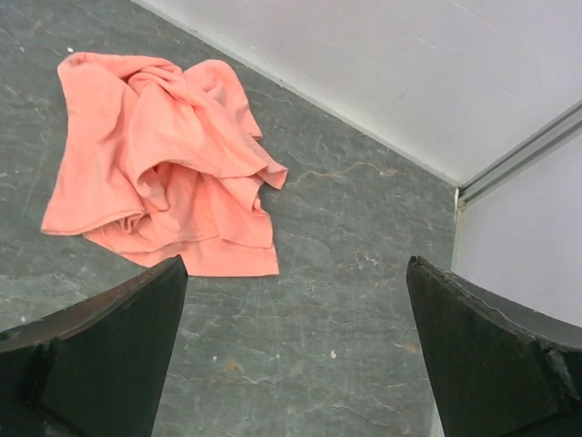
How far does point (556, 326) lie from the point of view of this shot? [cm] Approx. 8.1 cm.
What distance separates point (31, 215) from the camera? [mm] Approx. 429 mm.
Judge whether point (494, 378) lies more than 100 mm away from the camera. No.
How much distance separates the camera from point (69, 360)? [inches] Approx. 3.0 in.
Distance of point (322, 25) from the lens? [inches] Approx. 23.1 in.
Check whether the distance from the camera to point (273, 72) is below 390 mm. No.
